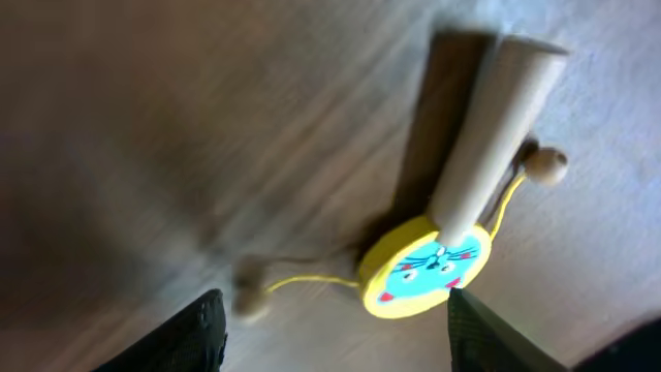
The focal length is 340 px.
does the gripper need to shift right to line up with the wooden handle at x=524, y=63
yep
My hand camera: how far up or down to the wooden handle at x=524, y=63 from my aim? A rough figure will do. Spell it out.
up sixty-five millimetres
Along the direction of approach, how far does the wooden handle at x=524, y=63 lie ahead of the tips? A rough figure will do. Spell it out.
seven millimetres
